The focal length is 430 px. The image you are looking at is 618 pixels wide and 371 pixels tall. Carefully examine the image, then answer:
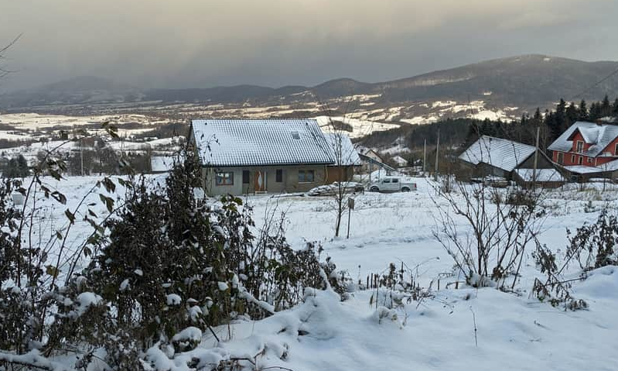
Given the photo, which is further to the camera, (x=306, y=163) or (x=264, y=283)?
(x=306, y=163)

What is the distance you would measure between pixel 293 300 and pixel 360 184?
82.3 ft

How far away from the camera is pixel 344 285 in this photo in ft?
16.1

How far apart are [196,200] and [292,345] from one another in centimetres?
145

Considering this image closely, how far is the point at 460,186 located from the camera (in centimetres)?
562

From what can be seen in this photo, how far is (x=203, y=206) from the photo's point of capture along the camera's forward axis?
3.69m

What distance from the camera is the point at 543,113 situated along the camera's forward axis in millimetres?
51980

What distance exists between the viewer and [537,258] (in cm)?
638

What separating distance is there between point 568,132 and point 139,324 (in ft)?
174

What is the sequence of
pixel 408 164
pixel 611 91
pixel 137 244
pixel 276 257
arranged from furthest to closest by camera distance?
pixel 408 164 > pixel 611 91 > pixel 276 257 > pixel 137 244

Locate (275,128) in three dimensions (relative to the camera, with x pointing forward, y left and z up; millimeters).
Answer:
(32407, 2502, 4303)

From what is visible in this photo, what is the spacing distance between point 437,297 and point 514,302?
77cm

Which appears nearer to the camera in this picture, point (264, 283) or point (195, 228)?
point (195, 228)

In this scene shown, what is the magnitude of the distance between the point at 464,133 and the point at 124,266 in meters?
71.6

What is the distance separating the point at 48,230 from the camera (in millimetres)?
13668

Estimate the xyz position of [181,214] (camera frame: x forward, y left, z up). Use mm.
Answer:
(3505, 1034, -231)

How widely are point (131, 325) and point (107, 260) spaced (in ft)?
1.79

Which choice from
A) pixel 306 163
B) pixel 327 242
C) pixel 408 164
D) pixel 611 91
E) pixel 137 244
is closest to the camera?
pixel 137 244

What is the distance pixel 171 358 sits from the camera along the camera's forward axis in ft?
9.36

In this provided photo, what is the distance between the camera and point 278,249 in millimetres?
4727

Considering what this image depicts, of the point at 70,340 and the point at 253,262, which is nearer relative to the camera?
the point at 70,340

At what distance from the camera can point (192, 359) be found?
2.83 metres

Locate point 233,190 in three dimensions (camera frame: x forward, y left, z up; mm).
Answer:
(29480, 5121, -313)
